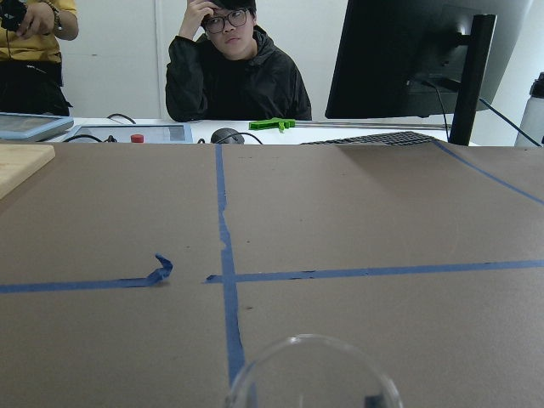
Looking at this photo, would you say pixel (488, 42) is nearer to the camera than pixel (228, 383)? Return JSON. Answer: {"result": false}
How long would a straight line from pixel (488, 42) to pixel (228, 383) be? Measure in metres. No need to be exact. Return JSON. Answer: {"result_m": 0.77}
In three-dimensional space, how far apart are pixel (221, 65) and pixel (495, 288)? Measure in metres. No need to be exact. Return JSON. Answer: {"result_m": 1.23}
What's the depth of pixel (256, 135) in this frame? Measure in metres. No need to be exact. Return JSON. Answer: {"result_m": 1.17}
Tell me how far into the scene pixel (495, 288) sits, measured from the camera. Measure in metres. No need to be exact. Return JSON. Answer: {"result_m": 0.32}
Let me know the depth of pixel (490, 371). Measure in metres. No need to be exact. Return JSON. Answer: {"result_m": 0.24}
